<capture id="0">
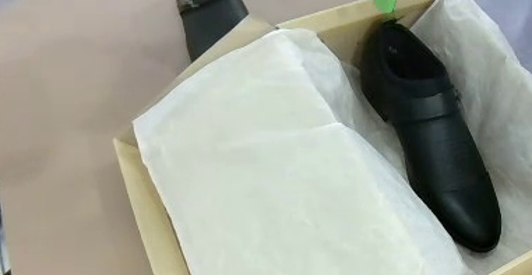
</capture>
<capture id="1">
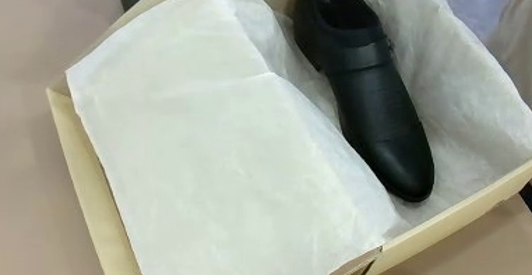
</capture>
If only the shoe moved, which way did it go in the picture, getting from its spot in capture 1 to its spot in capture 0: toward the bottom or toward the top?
Toward the bottom.
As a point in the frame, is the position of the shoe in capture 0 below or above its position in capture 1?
Below.
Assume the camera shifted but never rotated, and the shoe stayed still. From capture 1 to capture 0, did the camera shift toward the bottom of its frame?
No.
